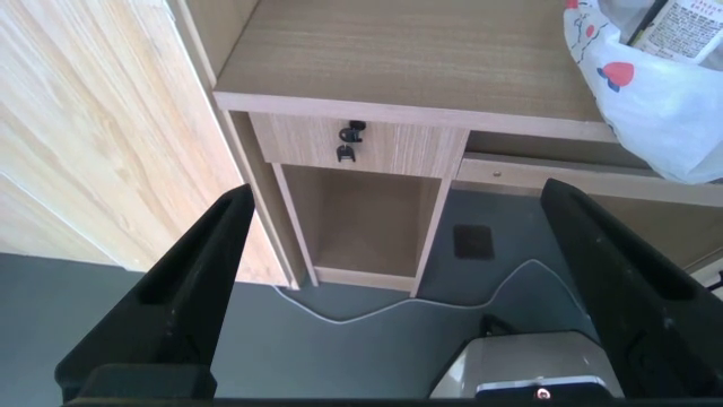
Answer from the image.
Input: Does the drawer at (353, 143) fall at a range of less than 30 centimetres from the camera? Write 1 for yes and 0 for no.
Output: 0
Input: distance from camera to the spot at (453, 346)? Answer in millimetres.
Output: 971 millimetres.
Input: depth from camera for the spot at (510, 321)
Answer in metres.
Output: I'd estimate 1.003 metres.
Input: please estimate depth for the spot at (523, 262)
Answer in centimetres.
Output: 109.2 centimetres from the camera.
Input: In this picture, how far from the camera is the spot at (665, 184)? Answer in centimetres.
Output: Estimated at 51.9 centimetres.
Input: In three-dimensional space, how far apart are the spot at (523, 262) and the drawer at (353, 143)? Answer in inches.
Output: About 31.2 inches.
